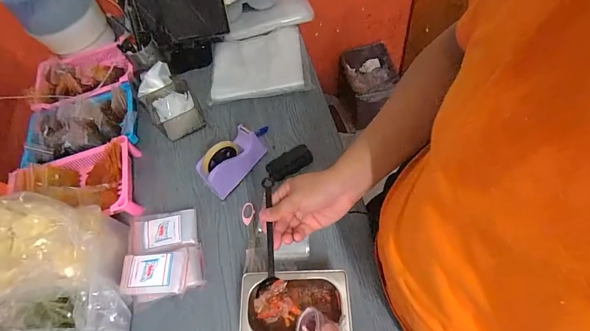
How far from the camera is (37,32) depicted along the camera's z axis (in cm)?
93.6

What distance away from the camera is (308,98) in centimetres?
82.8

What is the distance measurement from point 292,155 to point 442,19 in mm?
1051

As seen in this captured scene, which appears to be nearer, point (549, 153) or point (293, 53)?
point (549, 153)

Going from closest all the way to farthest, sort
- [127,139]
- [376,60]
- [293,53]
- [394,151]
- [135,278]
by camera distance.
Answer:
[394,151] < [135,278] < [127,139] < [293,53] < [376,60]

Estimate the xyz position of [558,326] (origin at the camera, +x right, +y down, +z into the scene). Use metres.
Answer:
(0.165, 0.101, 0.202)

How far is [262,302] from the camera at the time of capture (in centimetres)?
41.1

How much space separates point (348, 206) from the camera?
46.3cm

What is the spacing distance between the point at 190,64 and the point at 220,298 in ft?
2.192

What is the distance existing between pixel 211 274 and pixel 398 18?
57.89 inches

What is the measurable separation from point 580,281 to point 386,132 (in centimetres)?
27.7

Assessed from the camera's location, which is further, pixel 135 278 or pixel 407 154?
pixel 135 278

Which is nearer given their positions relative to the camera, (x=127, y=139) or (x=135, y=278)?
(x=135, y=278)

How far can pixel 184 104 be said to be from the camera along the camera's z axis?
0.812 meters

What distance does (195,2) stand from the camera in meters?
0.892

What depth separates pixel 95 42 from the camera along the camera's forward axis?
974mm

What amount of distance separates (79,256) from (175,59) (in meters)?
0.596

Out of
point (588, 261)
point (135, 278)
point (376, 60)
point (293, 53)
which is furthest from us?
point (376, 60)

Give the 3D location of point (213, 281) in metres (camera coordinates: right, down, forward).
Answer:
(-0.165, 0.234, 0.633)

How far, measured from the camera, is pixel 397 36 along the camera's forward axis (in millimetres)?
1617

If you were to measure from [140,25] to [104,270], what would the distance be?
2.098 feet

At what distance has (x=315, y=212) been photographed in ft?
1.508

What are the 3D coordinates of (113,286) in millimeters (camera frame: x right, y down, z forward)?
(-337, 224, 578)
